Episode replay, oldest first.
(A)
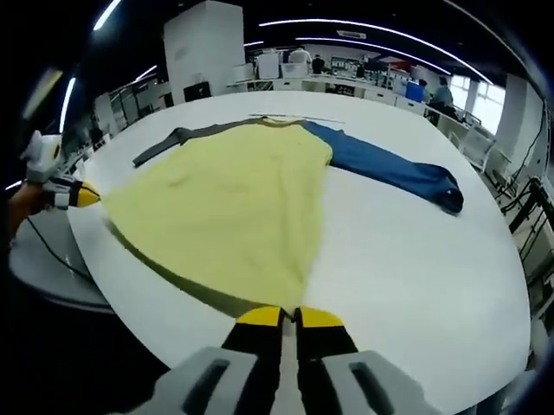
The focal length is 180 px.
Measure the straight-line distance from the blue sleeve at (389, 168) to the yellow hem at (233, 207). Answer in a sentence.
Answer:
The segment joining the blue sleeve at (389, 168) and the yellow hem at (233, 207) has a length of 24.9 cm.
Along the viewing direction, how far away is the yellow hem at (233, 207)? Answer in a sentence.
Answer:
The range from the camera to the yellow hem at (233, 207) is 20.9 cm.
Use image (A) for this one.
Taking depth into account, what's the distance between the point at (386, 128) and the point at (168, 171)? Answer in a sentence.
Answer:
Taking depth into account, the point at (386, 128) and the point at (168, 171) are 57.0 cm apart.
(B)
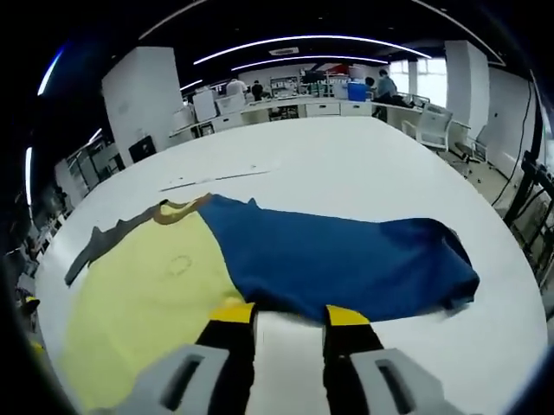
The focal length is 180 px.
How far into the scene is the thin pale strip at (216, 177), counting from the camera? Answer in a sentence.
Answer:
The estimated depth of the thin pale strip at (216, 177) from the camera is 36.6 cm.
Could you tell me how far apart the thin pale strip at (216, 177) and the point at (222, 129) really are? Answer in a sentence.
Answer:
The thin pale strip at (216, 177) and the point at (222, 129) are 195.8 cm apart.
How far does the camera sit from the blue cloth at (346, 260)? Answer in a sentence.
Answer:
The distance from the camera to the blue cloth at (346, 260) is 16.6 cm.
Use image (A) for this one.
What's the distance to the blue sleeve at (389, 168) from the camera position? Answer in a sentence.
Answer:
The estimated depth of the blue sleeve at (389, 168) from the camera is 26.0 cm.
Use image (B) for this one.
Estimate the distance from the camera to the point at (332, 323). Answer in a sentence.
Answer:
The point at (332, 323) sits 8.5 cm from the camera.
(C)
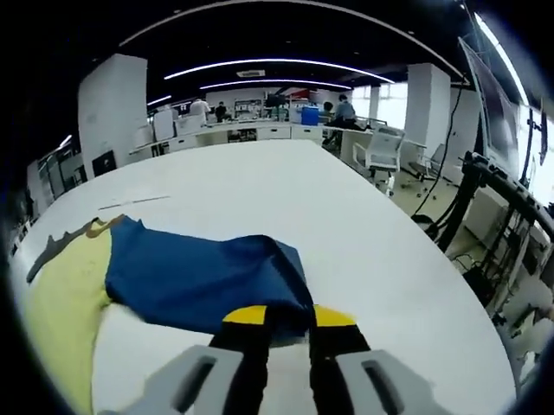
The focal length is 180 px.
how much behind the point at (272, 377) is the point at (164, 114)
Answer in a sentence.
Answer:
Seen from the camera, the point at (164, 114) lies further off than the point at (272, 377) by about 151.5 cm.
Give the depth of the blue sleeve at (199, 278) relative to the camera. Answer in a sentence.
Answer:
The range from the camera to the blue sleeve at (199, 278) is 17.0 cm.
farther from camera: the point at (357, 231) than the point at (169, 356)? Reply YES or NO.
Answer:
YES.
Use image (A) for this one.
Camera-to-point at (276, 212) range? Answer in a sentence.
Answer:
Relative to the camera, the point at (276, 212) sits at a depth of 19.9 cm.
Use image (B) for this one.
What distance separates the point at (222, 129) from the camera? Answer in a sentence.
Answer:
Relative to the camera, the point at (222, 129) sits at a depth of 191.9 cm.
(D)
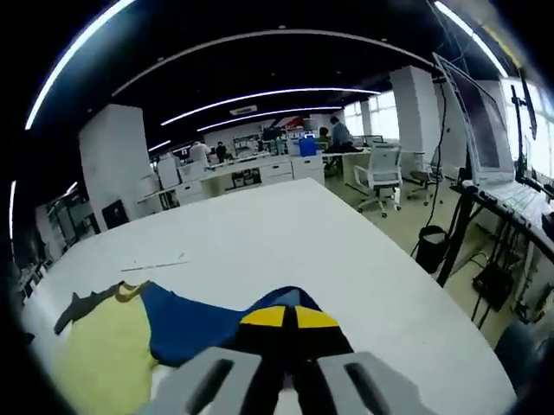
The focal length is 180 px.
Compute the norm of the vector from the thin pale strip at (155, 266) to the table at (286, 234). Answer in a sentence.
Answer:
The Euclidean distance from the thin pale strip at (155, 266) to the table at (286, 234) measures 37.1 cm.
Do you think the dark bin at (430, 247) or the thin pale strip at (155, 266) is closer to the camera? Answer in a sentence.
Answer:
Between the dark bin at (430, 247) and the thin pale strip at (155, 266), the lens is nearest to the thin pale strip.
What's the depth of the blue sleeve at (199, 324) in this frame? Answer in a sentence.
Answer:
The distance from the camera to the blue sleeve at (199, 324) is 22.4 cm.
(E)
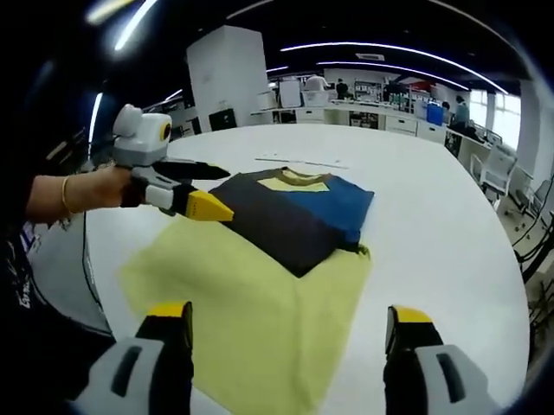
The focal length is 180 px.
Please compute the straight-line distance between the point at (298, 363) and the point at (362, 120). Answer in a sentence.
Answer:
The segment joining the point at (298, 363) and the point at (362, 120) has a length of 485.4 cm.
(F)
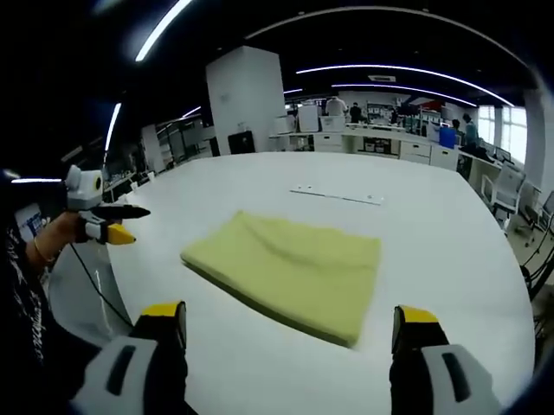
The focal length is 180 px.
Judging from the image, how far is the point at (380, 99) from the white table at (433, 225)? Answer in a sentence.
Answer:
Going straight from the point at (380, 99) to the white table at (433, 225) covers 650.1 cm.
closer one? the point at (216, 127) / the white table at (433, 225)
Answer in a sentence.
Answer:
Between the point at (216, 127) and the white table at (433, 225), the one closer to the camera is the white table at (433, 225).
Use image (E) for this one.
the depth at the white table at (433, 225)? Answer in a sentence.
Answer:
The range from the camera to the white table at (433, 225) is 24.2 cm.
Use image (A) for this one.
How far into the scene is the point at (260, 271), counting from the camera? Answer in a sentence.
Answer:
The z-distance from the camera to the point at (260, 271) is 14.5 cm.
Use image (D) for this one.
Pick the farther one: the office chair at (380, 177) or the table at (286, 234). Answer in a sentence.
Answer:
Of the office chair at (380, 177) and the table at (286, 234), the more remote from the camera is the office chair.
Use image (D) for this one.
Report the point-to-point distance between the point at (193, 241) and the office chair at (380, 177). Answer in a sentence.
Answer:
The office chair at (380, 177) lies at a distance from the point at (193, 241) of about 207.1 cm.
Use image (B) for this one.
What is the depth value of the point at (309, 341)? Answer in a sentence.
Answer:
The distance from the camera to the point at (309, 341) is 11.7 cm.
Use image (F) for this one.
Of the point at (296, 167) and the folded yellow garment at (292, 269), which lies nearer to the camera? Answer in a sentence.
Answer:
When the point at (296, 167) and the folded yellow garment at (292, 269) are compared by distance to the camera, the closer is the folded yellow garment at (292, 269).
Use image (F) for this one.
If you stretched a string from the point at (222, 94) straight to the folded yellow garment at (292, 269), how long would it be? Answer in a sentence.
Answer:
The vector from the point at (222, 94) to the folded yellow garment at (292, 269) has a length of 328.3 cm.
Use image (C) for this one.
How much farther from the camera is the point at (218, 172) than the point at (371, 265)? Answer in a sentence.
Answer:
Relative to the camera, the point at (218, 172) is deeper than the point at (371, 265) by 28.2 cm.
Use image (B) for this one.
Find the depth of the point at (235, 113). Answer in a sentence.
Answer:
The scene depth at the point at (235, 113) is 182.6 cm.
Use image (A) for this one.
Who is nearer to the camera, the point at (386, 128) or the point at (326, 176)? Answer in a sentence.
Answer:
Comparing the point at (386, 128) with the point at (326, 176), the nearer to the camera is the point at (326, 176).
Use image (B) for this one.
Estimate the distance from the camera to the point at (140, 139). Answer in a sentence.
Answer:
Seen from the camera, the point at (140, 139) lies at a depth of 178.6 cm.
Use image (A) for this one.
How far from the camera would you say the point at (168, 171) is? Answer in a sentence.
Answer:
Seen from the camera, the point at (168, 171) lies at a depth of 28.6 cm.
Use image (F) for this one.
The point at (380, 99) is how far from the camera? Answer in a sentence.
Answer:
The distance between the lens and the point at (380, 99) is 450.5 cm.
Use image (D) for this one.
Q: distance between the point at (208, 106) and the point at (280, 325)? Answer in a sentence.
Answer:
The vector from the point at (208, 106) to the point at (280, 325) has a length of 527.1 cm.
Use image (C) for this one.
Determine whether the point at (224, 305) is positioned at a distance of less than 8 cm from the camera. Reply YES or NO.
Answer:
NO.
